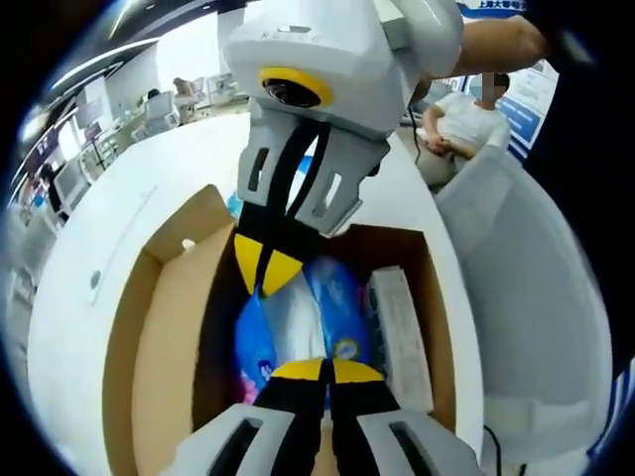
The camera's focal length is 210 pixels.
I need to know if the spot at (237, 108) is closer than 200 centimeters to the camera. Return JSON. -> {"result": false}
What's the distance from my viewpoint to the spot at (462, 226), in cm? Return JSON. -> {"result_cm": 28.1}
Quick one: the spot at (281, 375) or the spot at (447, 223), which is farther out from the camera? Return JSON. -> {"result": "spot at (447, 223)"}
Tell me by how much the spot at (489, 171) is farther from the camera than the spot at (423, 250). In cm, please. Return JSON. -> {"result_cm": 7.5}
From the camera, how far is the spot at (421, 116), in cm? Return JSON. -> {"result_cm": 109.8}
